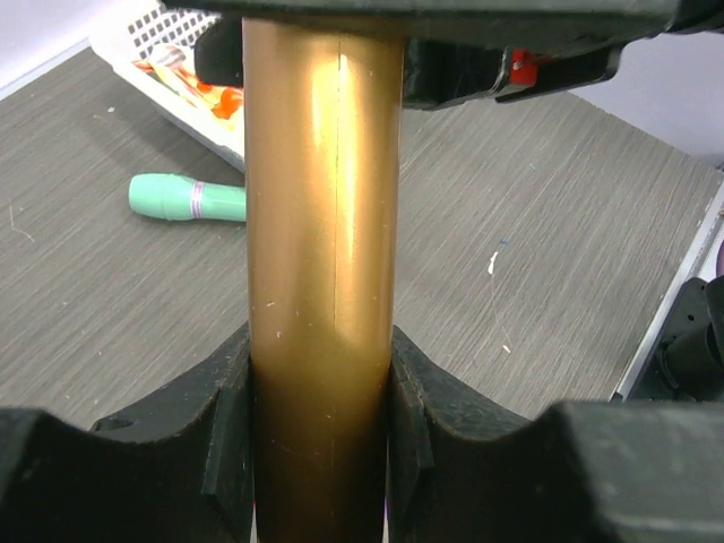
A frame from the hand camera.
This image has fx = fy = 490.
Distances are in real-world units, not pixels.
Q: how far is it the point at column 484, row 390 to the point at column 508, row 218
A: 18.9 cm
Q: how far is it the point at column 442, row 308 to the point at column 638, row 248
A: 22.5 cm
Q: how far is it the point at column 310, row 354 to the point at column 91, row 232
A: 44.7 cm
